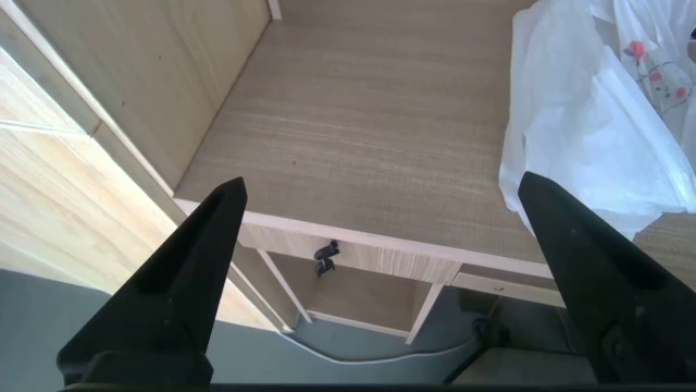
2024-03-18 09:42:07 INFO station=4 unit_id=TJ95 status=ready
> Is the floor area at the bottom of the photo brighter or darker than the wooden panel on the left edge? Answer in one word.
Darker
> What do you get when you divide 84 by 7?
Dividing 84 by 7 gives 12.
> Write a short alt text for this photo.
Two black gripper fingers reach over a wooden surface with crumpled white material on the right.
> am i right that pixel (238, 154) is further from camera than the point at (593, 120)
Yep.
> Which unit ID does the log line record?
The unit ID is TJ95.
> As seen in the photo, which lies farther from the camera: pixel (34, 121) or pixel (168, 88)?
Looks like pixel (168, 88).
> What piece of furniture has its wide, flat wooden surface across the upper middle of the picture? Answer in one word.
Desk
> In this image, which is closer: pixel (119, 53) or pixel (395, 95)?
Pixel (119, 53), by the look of it.
> Tell me how far into the scene pixel (581, 71) sits, measured from the camera.
About 26.6 centimeters.
